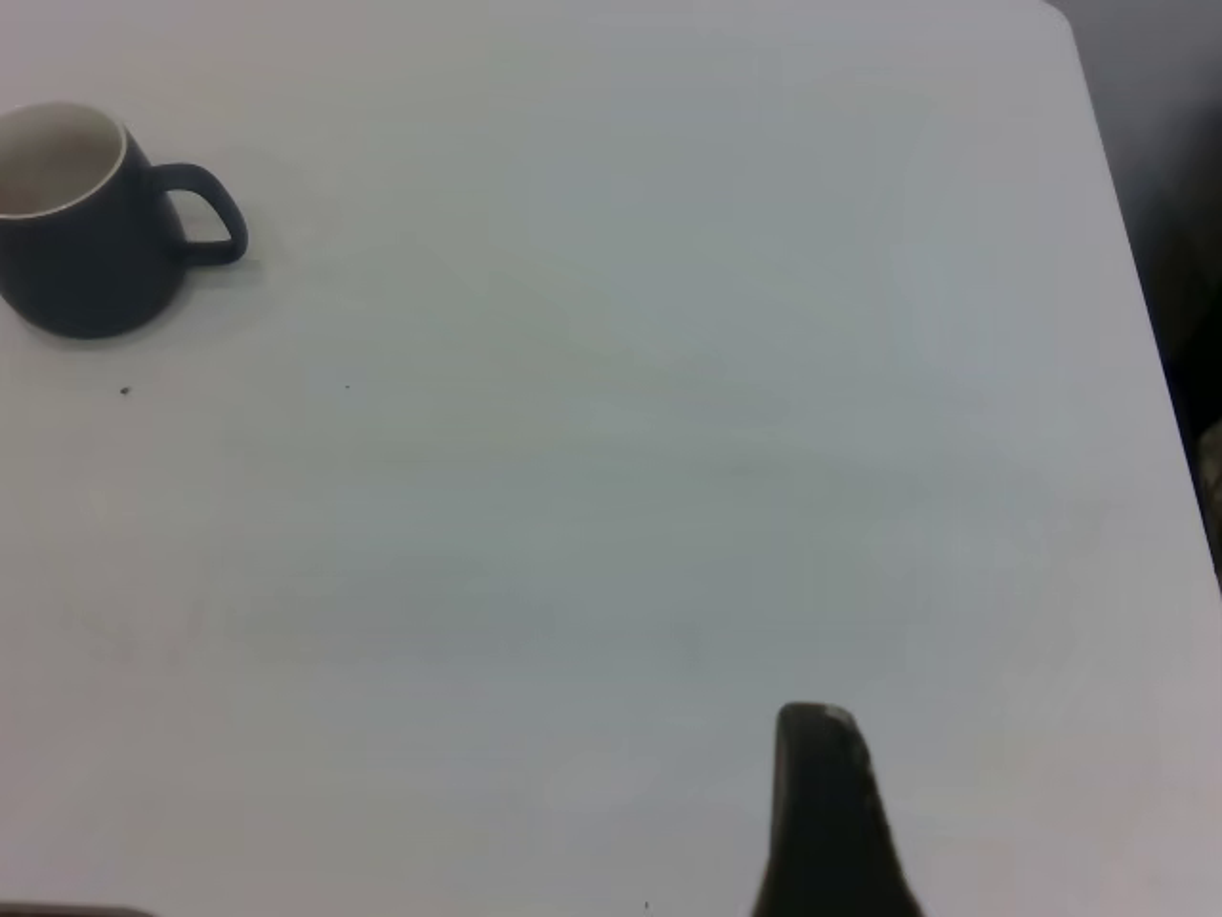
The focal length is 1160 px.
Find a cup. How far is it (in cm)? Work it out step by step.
Position in the image: (96, 249)
Opposite edges: (124, 125), (124, 331)
Size in the image = 331 - 125 = 206 px
Real size: about 10.3 cm
Depth = focal length * real size / size in the image = 1160 * 10.3 / 206 = 58.0 cm
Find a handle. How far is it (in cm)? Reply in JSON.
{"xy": [180, 176], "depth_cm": 56.5}
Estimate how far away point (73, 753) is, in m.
0.480
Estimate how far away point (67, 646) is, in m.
0.505
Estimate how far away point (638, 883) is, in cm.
45.2
